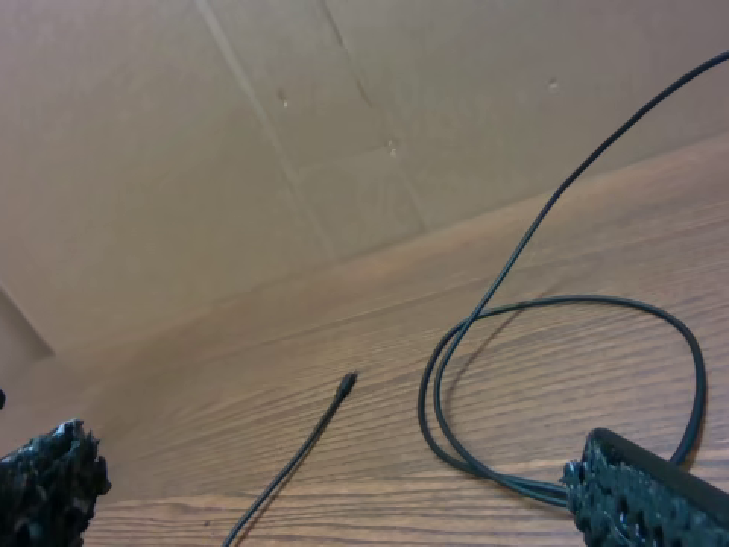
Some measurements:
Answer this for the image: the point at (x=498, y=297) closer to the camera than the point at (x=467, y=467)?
nope
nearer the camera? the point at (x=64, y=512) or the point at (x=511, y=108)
the point at (x=64, y=512)
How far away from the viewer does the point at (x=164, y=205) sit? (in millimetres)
736 mm
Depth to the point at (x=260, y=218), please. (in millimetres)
705 mm
